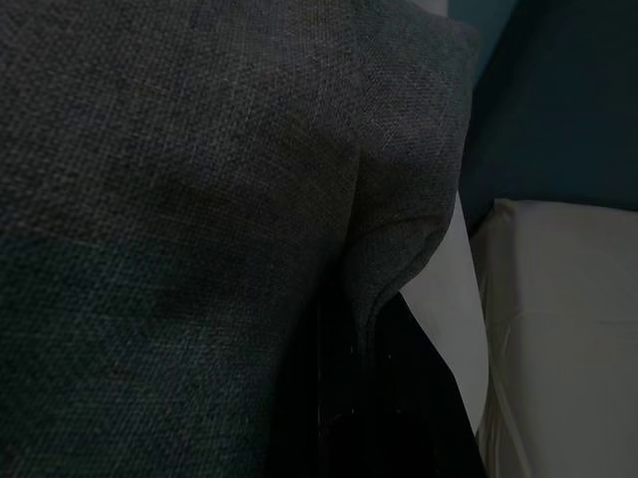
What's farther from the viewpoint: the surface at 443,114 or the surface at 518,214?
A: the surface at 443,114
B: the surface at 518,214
B
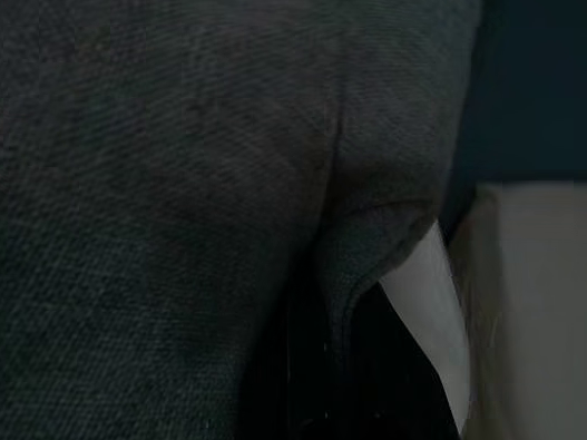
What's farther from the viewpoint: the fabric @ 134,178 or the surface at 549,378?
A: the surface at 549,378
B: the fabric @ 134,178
A
